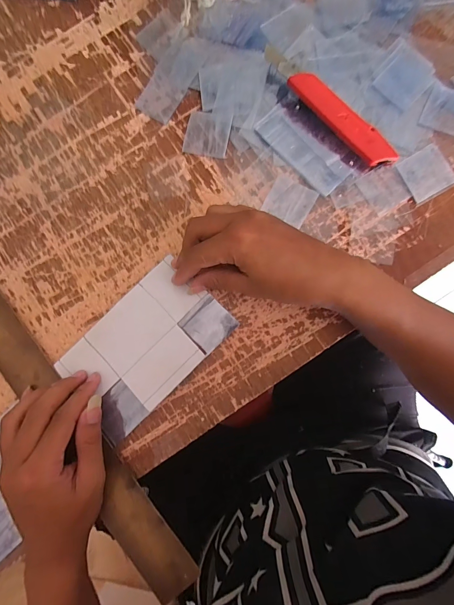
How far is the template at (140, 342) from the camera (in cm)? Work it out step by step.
Edges: (57, 370), (170, 257)
True size ≈ 16.3 cm
Size in pixels = √((170 − 57)² + (370 − 257)²) = 160 px
Focal length ≈ 310 px
Distance = focal length × true size ÷ size in pixels = 310 × 16.3 ÷ 160 = 31.6 cm
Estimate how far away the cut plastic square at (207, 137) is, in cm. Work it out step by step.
Edges: (211, 112), (203, 156)
True size ≈ 5.0 cm
Size in pixels = √((211 − 203)² + (156 − 112)²) = 45 px
Distance = focal length × true size ÷ size in pixels = 310 × 5.0 ÷ 45 = 34.4 cm
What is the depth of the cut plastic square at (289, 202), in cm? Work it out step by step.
Edges: (269, 190), (309, 212)
True size ≈ 4.8 cm
Size in pixels = √((309 − 269)² + (212 − 190)²) = 46 px
Distance = focal length × true size ÷ size in pixels = 310 × 4.8 ÷ 46 = 32.3 cm
